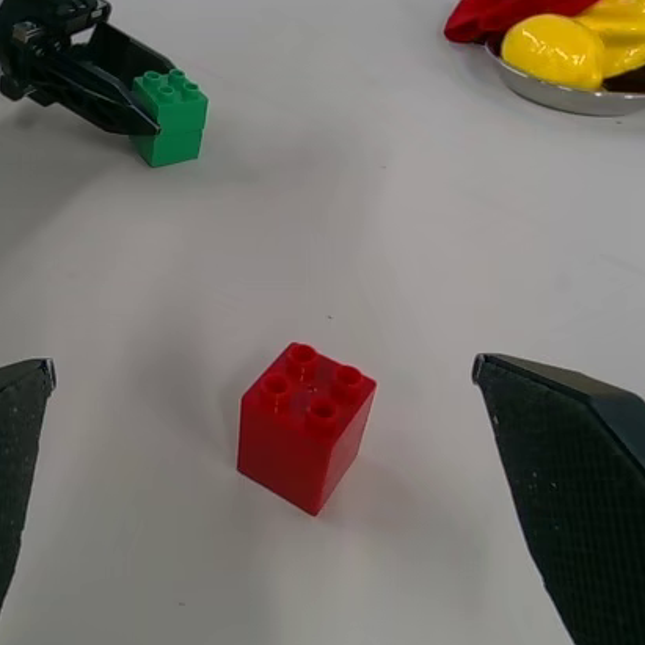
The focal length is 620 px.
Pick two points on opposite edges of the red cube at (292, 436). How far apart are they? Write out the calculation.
Real size ≈ 4.7 cm
Endpoints: (263, 485), (338, 362)
Size in pixels = √((338 - 263)² + (485 - 362)²) = 144 px
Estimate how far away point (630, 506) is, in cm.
6.5
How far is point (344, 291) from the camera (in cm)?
28.1
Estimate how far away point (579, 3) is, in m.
0.456
